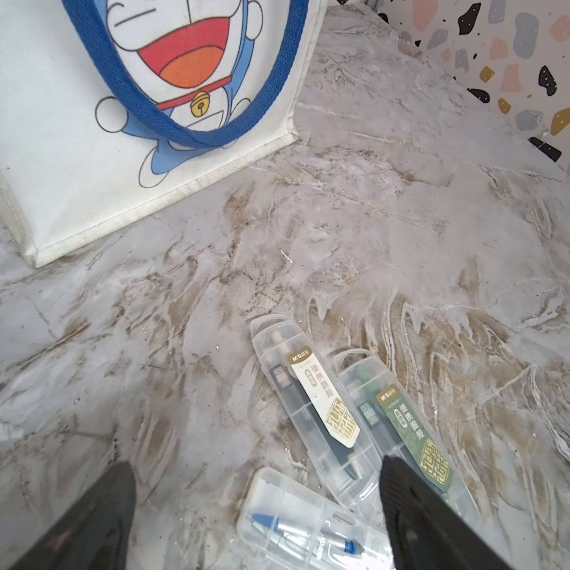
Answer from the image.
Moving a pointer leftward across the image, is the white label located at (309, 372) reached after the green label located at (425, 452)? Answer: yes
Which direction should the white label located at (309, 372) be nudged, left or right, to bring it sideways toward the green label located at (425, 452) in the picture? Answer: right
